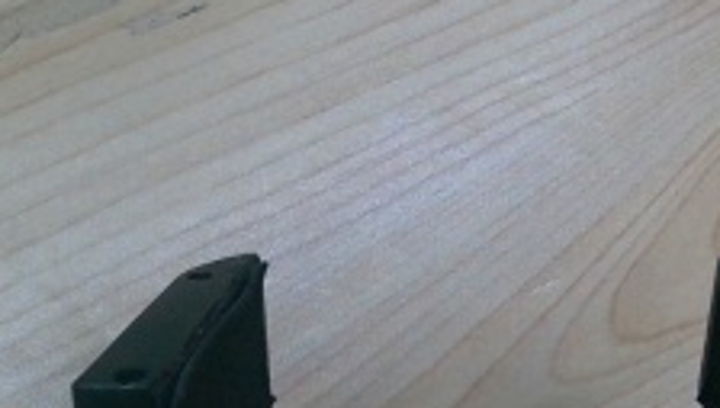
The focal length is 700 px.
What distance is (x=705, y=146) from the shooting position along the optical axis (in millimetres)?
147

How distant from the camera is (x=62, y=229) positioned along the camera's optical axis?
137mm

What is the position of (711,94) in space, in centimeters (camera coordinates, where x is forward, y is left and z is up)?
(15.3, -7.9, 2.5)

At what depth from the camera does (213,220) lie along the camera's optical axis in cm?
13.8

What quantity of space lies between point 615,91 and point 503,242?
0.046 metres

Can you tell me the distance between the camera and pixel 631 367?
0.125 meters

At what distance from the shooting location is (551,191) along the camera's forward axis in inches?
5.59

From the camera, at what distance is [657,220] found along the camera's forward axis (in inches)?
5.48

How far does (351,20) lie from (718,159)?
0.281 feet

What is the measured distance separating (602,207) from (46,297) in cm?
10.8

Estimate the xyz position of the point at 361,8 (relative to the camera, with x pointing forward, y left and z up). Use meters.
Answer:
(0.162, -0.001, 0.044)

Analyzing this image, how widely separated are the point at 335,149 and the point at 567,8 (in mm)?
66

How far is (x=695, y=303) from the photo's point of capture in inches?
5.17

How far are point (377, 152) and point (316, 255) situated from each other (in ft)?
0.085

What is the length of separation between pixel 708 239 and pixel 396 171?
0.066 meters

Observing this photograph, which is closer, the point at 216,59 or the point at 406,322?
the point at 406,322

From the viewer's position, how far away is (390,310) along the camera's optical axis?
0.428ft

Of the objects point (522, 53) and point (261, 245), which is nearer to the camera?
point (261, 245)

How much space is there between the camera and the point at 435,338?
0.128 m

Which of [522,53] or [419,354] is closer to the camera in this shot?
[419,354]

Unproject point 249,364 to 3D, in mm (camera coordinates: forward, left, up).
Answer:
(90, 14, -21)
